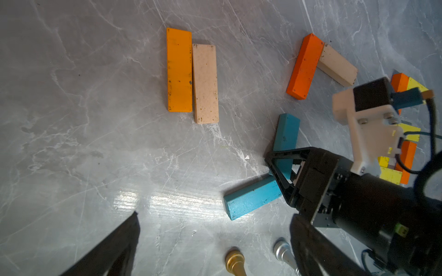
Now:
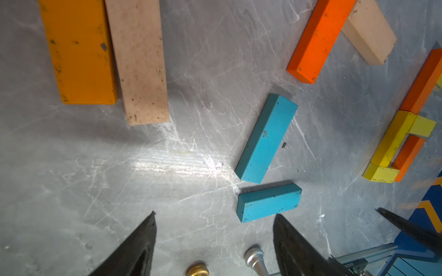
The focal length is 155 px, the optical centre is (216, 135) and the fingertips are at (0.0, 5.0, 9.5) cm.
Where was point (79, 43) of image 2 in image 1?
[180, 81]
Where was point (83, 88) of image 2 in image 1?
[178, 103]
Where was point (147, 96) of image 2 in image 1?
[208, 107]
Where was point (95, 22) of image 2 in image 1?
[188, 72]
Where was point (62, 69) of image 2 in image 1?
[171, 93]
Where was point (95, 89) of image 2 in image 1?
[184, 103]
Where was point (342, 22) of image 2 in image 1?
[316, 62]
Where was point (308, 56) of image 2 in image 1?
[298, 82]
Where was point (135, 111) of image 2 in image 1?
[201, 115]
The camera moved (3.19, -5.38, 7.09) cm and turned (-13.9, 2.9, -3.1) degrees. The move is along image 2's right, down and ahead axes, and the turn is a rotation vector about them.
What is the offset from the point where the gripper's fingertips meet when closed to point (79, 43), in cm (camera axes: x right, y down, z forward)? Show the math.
Match in image 1: (180, 81)
Lens distortion: small
With the camera's turn undone = (180, 81) rotated by (13.9, -2.9, 3.1) degrees = (171, 30)
Disparity in x = 171 - 79 = 92 px
Pixels from centre = 171 - 216 = -45 px
Depth = (focal length × move right - pixels from centre × move ahead) / disparity = (155 × 3.19 - (-45) × 7.09) / 92 = (494.45 - (-319.05)) / 92 = 813.5 / 92 = 8.8 cm
Right of the camera ≈ -7.8 cm
Down from the camera ≈ -4.9 cm
Offset = (right, down, depth) - fingertips = (-7.8, -4.9, 8.8) - (0.0, 5.0, 9.5) = (-7.8, -9.9, -0.7) cm
Between the fingers? no
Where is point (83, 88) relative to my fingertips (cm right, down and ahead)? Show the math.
Match in image 1: (178, 103)
Lens distortion: small
With the camera's turn undone = (178, 103) rotated by (13.9, -2.9, 3.1) degrees = (169, 58)
Disparity in x = 169 - 83 = 86 px
Pixels from centre = 169 - 216 = -47 px
Depth = (focal length × move right - pixels from centre × move ahead) / disparity = (155 × 3.19 - (-47) × 7.09) / 86 = (494.45 - (-333.23)) / 86 = 827.68 / 86 = 9.6 cm
Right of the camera ≈ -8.3 cm
Down from the camera ≈ -2.7 cm
Offset = (right, down, depth) - fingertips = (-8.3, -2.7, 9.6) - (0.0, 5.0, 9.5) = (-8.3, -7.7, 0.1) cm
Between the fingers? no
